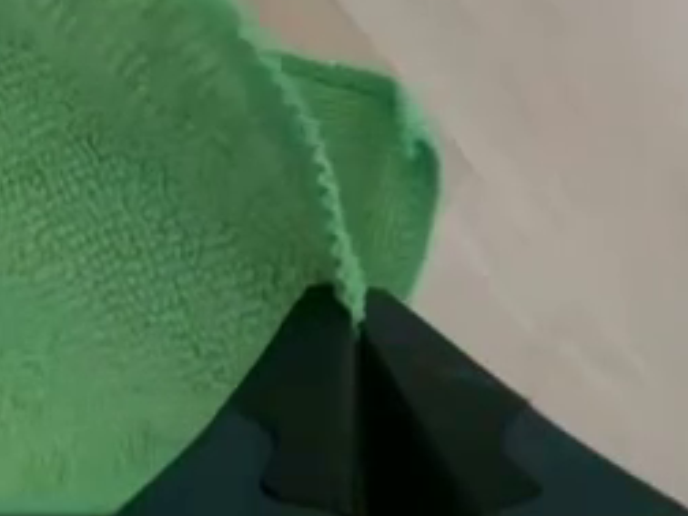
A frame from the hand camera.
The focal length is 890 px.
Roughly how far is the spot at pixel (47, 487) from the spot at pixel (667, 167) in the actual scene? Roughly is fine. ~6 inches
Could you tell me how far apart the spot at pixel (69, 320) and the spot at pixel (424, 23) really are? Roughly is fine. ~4 inches
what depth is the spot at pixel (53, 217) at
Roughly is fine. ~6 inches
